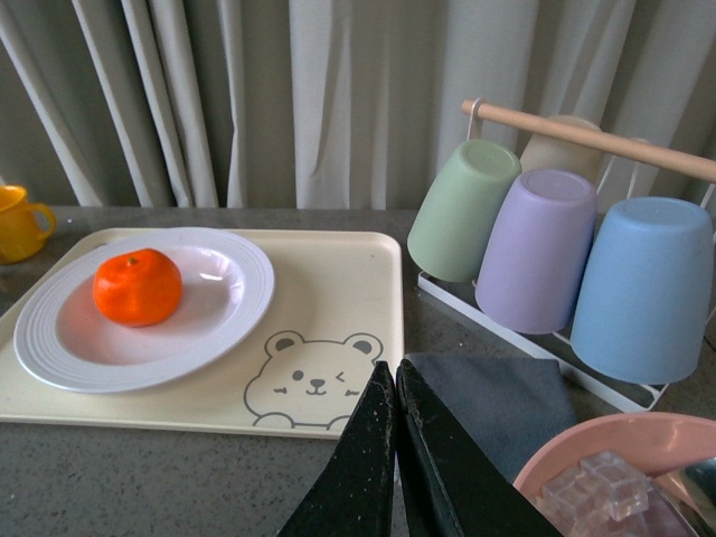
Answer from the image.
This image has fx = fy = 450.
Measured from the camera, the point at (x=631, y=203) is 11 inches away.
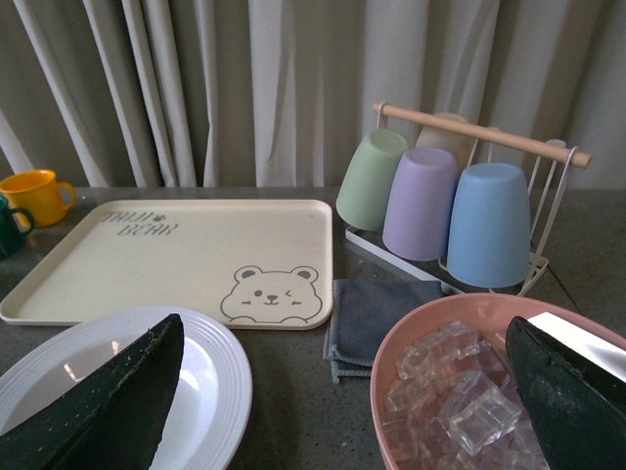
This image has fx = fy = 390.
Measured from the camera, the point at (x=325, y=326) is 16 inches away.
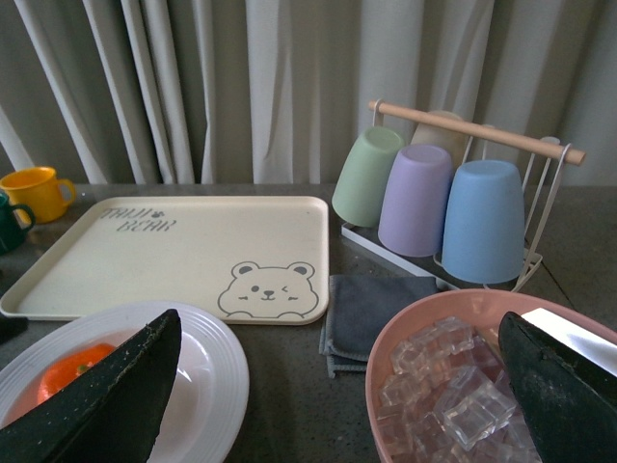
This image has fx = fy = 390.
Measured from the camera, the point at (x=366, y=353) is 14 inches away.
